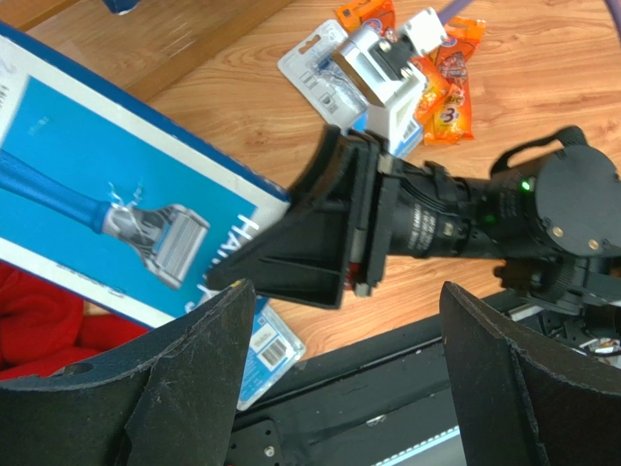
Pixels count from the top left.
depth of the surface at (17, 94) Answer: Roughly 0.217 metres.
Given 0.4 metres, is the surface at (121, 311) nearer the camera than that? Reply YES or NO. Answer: YES
